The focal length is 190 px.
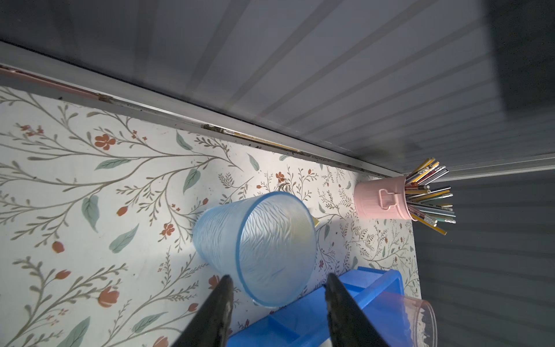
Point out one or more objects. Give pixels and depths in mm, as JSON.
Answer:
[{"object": "bright-blue rectangular plastic bin", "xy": [285, 327], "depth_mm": 251}]

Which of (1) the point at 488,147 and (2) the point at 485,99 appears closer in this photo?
(2) the point at 485,99

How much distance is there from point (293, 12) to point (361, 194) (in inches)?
15.95

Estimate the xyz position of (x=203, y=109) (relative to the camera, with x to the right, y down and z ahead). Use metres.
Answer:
(-0.112, -0.091, 0.295)

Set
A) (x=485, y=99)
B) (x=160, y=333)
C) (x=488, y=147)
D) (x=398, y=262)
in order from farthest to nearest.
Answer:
(x=398, y=262)
(x=488, y=147)
(x=485, y=99)
(x=160, y=333)

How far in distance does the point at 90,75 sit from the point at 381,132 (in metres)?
0.457

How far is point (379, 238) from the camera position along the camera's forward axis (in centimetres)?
53.7

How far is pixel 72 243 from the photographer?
0.181 meters

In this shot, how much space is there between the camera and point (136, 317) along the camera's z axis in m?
0.201

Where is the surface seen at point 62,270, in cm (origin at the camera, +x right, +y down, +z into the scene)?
(-19.4, 8.1, 17.5)

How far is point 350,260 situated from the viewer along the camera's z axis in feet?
1.448

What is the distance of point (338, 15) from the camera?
16.4 centimetres

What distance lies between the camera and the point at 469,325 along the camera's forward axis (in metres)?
0.609

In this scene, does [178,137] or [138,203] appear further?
[178,137]

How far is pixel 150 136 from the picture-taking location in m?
0.232

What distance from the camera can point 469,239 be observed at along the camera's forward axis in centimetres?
63.0

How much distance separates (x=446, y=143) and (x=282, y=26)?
46.9cm

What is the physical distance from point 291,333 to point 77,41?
37.5 cm
